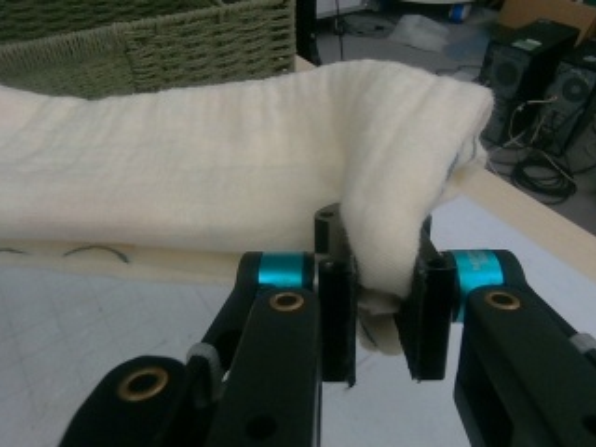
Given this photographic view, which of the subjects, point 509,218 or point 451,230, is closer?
point 451,230

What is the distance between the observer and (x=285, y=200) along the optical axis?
11.1 centimetres

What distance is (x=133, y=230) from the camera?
0.112 meters

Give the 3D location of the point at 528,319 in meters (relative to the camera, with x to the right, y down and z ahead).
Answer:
(0.036, 0.015, 0.061)

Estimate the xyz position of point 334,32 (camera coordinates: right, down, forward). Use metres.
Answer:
(0.212, -1.105, 2.324)

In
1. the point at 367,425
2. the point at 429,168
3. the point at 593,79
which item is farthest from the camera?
the point at 593,79

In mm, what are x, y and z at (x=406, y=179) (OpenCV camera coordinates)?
(23, -9, 85)

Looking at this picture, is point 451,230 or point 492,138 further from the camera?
point 492,138

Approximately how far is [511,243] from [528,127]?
1.418 m

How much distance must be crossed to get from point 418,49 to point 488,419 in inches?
96.15

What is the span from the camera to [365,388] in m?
0.231

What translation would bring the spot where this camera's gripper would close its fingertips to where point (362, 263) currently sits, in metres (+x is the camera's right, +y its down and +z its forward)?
(-0.004, 0.002, -0.028)

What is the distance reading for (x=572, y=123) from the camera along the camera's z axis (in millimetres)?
1363

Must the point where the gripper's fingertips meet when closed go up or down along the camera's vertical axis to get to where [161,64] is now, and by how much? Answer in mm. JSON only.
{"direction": "up", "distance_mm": 135}

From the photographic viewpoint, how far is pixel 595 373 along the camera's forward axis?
0.049 m

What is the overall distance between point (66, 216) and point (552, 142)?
1699mm

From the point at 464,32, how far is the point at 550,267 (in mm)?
2552

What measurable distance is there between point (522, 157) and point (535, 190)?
194 millimetres

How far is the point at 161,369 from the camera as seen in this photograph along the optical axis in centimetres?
5.8

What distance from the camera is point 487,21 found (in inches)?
99.06

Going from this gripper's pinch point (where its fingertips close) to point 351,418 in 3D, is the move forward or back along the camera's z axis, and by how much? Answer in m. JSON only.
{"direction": "forward", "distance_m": 0.108}

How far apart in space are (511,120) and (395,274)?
1615mm

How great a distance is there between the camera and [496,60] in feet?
4.521

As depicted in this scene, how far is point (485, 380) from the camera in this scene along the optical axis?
0.063m

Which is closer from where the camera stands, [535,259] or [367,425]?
[367,425]

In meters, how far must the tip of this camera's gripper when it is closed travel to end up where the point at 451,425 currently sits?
0.161

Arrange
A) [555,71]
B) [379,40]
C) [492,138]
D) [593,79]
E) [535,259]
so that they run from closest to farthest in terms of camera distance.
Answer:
[535,259], [593,79], [555,71], [492,138], [379,40]
